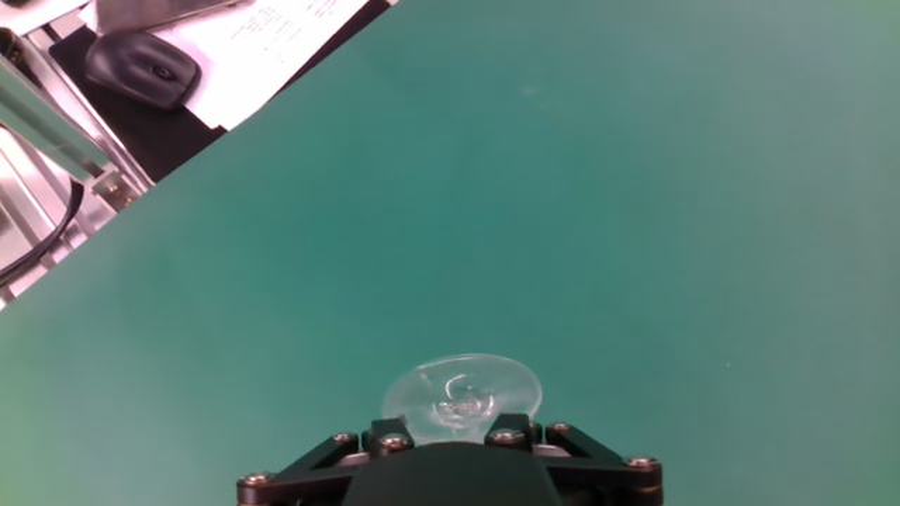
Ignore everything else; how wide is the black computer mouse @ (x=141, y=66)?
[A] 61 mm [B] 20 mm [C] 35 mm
[A] 61 mm
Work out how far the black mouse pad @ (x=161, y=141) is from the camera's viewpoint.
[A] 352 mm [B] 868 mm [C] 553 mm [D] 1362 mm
[C] 553 mm
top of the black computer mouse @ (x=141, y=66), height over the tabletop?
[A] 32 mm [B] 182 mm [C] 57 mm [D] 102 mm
[A] 32 mm
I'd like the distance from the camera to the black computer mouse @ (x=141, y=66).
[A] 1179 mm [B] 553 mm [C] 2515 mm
[B] 553 mm
